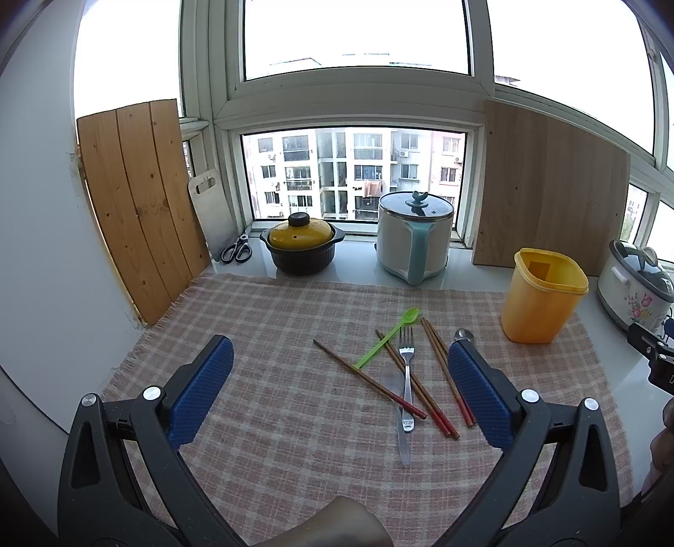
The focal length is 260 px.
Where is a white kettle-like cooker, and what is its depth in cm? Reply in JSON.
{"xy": [415, 236], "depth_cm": 46.0}
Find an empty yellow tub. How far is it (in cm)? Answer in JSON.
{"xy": [541, 295], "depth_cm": 30.4}
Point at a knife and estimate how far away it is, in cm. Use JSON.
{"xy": [398, 429], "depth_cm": 28.0}
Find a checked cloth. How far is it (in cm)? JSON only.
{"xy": [274, 320], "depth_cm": 46.4}
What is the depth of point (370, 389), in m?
0.34
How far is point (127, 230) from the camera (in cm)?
37.0
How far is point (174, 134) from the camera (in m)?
0.44
